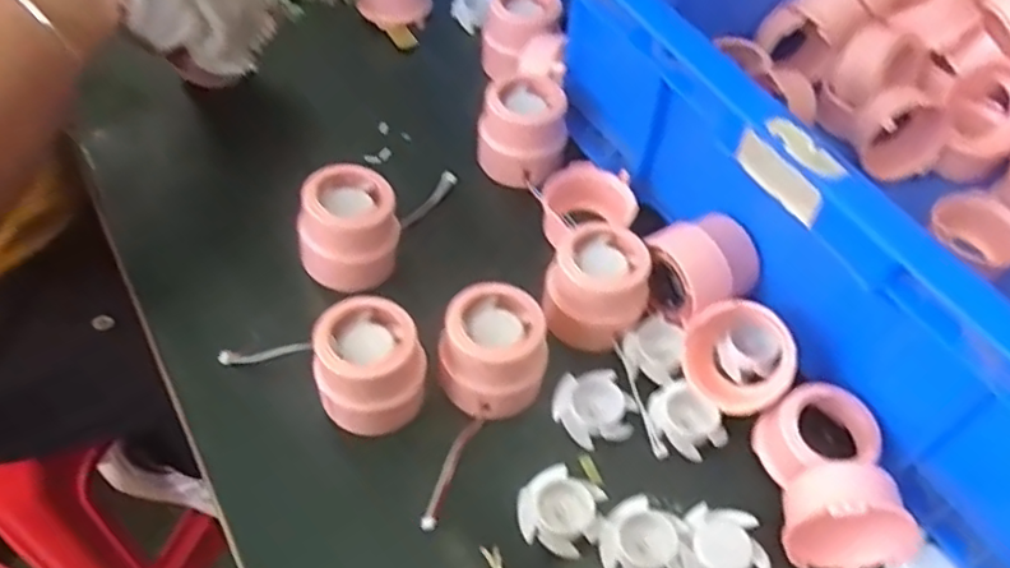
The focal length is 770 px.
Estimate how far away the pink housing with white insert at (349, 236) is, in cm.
42.9
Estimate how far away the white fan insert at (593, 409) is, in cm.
39.5
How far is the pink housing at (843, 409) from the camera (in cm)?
37.5
